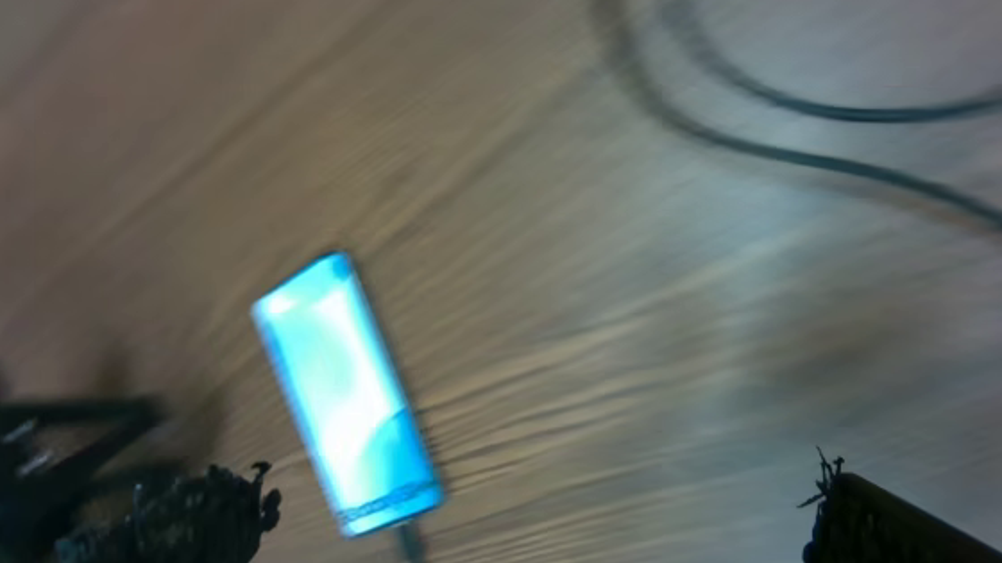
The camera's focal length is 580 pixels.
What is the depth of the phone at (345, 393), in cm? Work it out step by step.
Physical span ~ 15.6 cm
Endpoints: (296, 274), (398, 522)
Span in pixels = sqrt((398 - 296)**2 + (522 - 274)**2) = 268 px
Distance = focal length * physical span / span in pixels = 580 * 15.6 / 268 = 33.8 cm
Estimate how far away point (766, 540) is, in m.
0.259
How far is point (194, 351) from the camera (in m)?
0.398
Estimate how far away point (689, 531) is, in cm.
27.2
